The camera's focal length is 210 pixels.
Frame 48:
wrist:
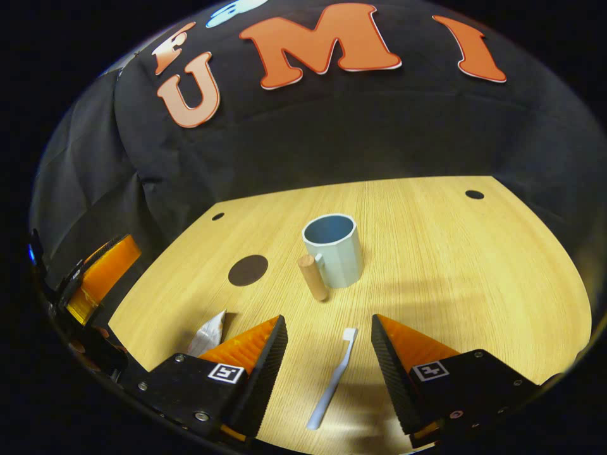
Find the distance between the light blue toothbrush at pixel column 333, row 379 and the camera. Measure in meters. 0.164m.
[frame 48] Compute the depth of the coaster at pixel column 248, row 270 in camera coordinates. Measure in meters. Roughly 0.393m.
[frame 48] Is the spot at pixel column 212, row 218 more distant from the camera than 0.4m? yes
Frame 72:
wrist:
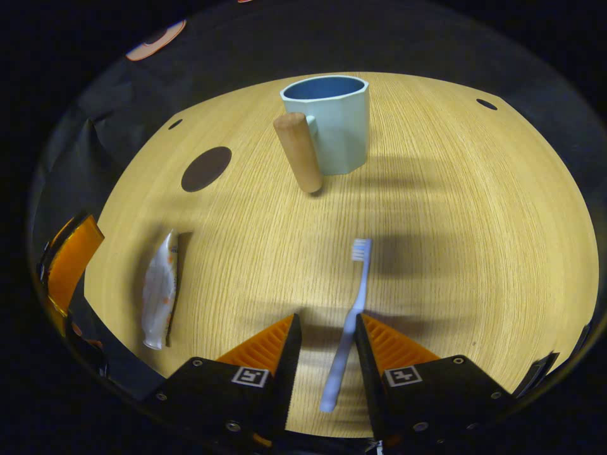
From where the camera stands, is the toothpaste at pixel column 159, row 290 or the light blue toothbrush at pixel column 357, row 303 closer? It's the light blue toothbrush.
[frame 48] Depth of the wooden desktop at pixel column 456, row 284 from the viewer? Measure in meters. Its depth is about 0.216m.
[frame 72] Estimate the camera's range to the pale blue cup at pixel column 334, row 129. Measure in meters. About 0.147m.
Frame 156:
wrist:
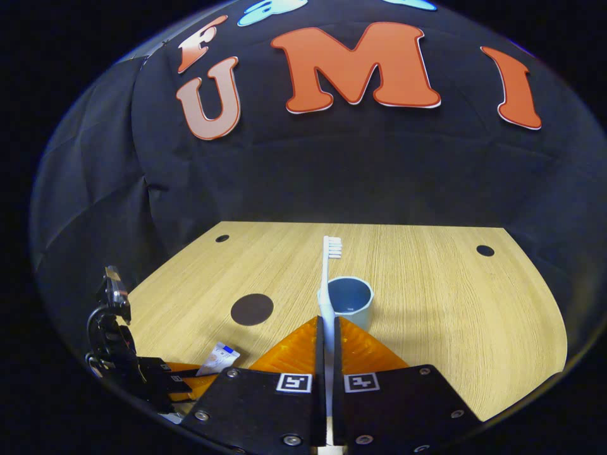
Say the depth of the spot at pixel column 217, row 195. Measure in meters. About 0.715m from the camera.
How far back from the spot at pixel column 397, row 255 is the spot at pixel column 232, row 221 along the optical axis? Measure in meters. by 0.362m
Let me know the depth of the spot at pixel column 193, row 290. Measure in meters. Roughly 0.446m from the viewpoint.
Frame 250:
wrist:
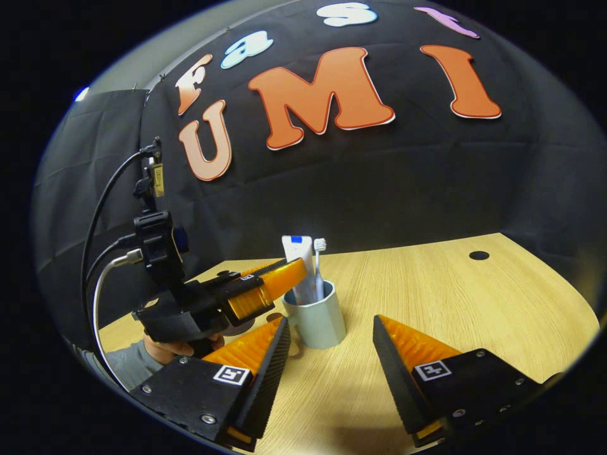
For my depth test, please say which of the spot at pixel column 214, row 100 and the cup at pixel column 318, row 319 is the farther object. The spot at pixel column 214, row 100 lies farther out.
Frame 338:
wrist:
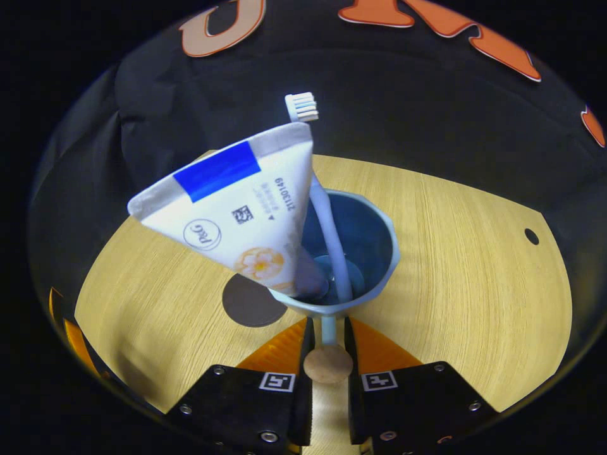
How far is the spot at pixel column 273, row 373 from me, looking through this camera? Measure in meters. About 0.067m from the camera.
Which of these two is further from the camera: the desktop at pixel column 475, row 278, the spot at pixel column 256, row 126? The spot at pixel column 256, row 126 is the farther one.
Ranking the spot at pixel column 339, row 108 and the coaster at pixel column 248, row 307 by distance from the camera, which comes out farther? The spot at pixel column 339, row 108, I'd say.
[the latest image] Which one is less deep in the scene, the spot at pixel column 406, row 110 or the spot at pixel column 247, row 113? The spot at pixel column 406, row 110 is nearer.
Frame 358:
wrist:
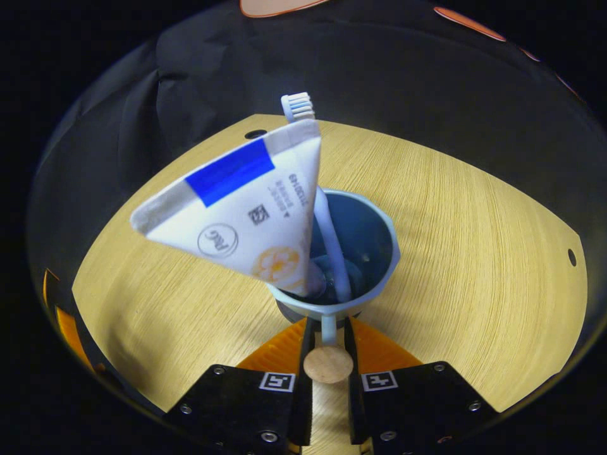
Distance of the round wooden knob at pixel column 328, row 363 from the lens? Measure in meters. Estimated at 0.074m.
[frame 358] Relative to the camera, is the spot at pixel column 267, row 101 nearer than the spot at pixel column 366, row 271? no
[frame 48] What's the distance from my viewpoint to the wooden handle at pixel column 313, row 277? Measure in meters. Maybe 0.243m.
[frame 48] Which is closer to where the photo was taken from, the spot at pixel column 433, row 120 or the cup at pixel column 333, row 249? It's the cup at pixel column 333, row 249.
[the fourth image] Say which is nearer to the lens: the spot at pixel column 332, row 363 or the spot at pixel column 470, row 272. That's the spot at pixel column 332, row 363.
